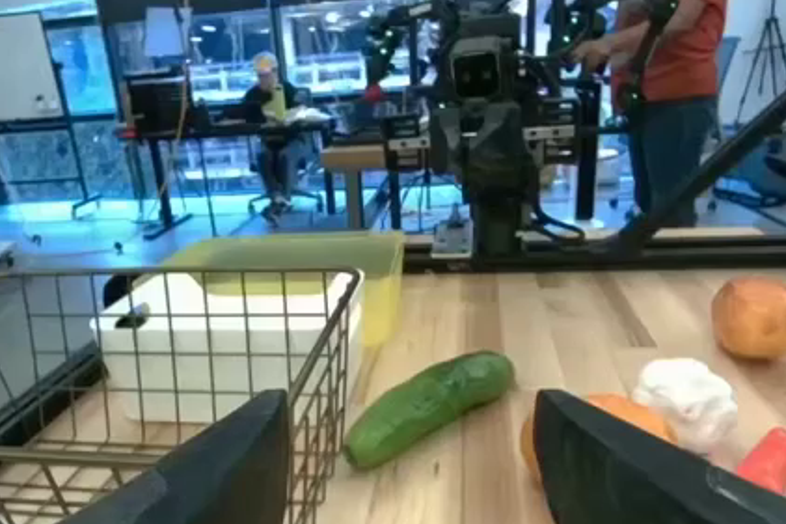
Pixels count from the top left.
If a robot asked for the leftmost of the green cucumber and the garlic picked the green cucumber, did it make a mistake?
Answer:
no
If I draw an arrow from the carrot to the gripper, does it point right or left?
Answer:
left
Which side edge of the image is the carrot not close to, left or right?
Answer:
left
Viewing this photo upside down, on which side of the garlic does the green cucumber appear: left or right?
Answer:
right
